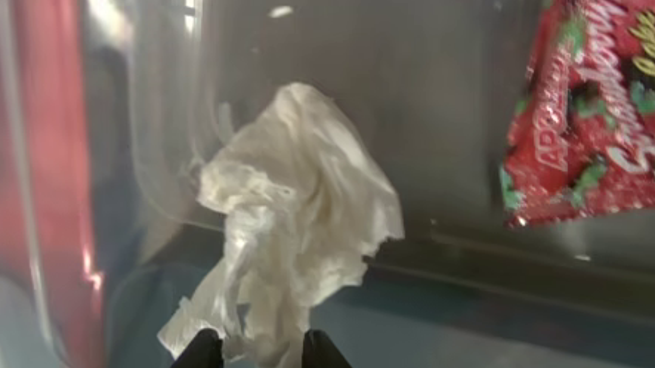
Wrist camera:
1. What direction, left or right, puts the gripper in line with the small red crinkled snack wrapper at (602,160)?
Relative to my fingers, the small red crinkled snack wrapper at (602,160) is on my right.
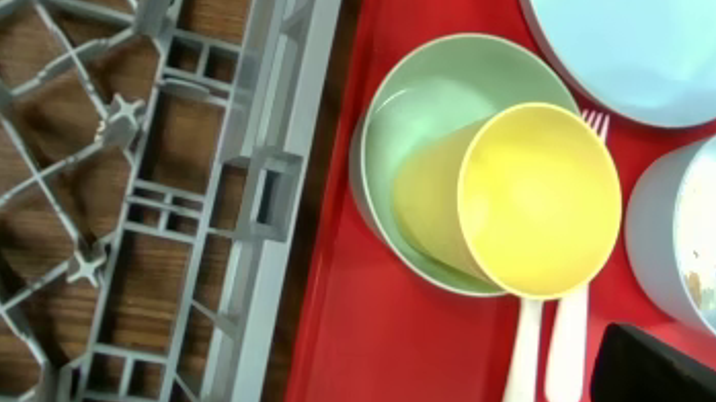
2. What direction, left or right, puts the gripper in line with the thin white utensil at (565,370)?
Relative to my fingers, the thin white utensil at (565,370) is on my right.
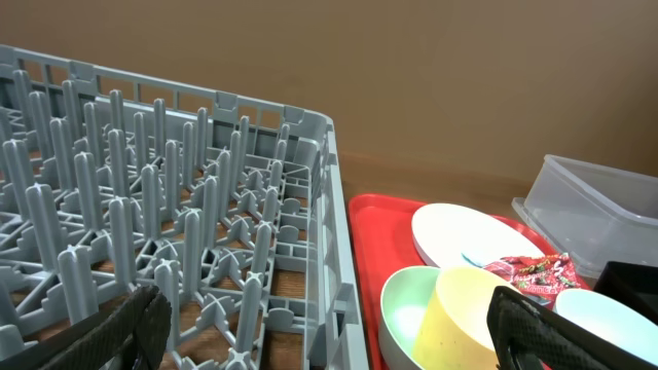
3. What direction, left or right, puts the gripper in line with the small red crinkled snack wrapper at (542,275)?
Relative to my fingers, the small red crinkled snack wrapper at (542,275) is on my right.
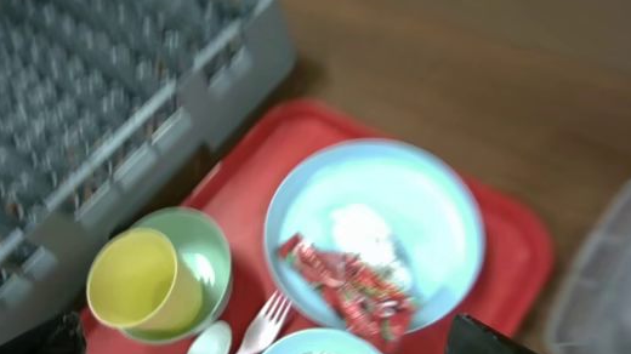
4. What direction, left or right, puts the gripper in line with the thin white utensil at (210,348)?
Relative to my fingers, the thin white utensil at (210,348) is on my left.
